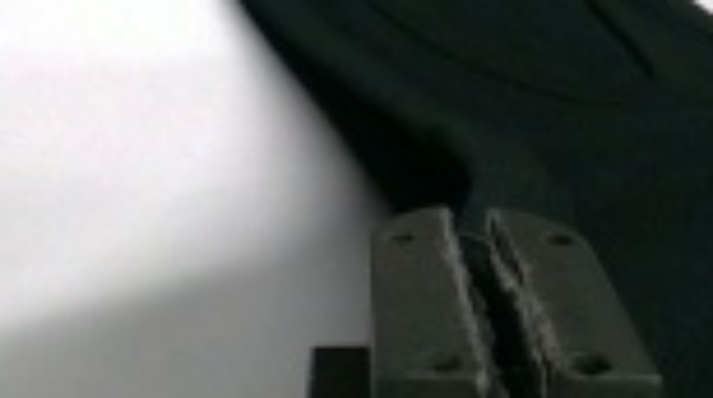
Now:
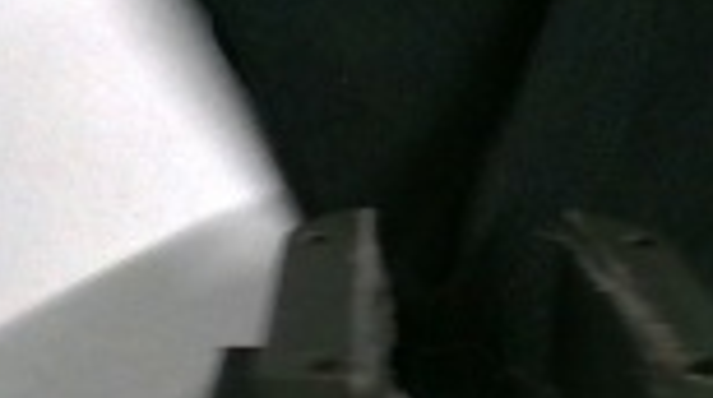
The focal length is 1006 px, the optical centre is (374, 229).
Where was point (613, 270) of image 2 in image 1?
on the gripper
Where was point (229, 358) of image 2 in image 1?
on the gripper
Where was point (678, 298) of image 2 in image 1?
on the gripper
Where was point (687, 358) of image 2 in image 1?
on the gripper
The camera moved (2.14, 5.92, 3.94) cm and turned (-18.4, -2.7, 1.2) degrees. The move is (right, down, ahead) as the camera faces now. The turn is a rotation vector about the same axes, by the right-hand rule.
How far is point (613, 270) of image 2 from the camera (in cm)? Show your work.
In image 1: it moves with the camera, so can't triangulate
Depth by eye ~ 8.9 cm
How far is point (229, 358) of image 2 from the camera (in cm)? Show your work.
In image 1: it moves with the camera, so can't triangulate
Depth by eye ~ 8.7 cm
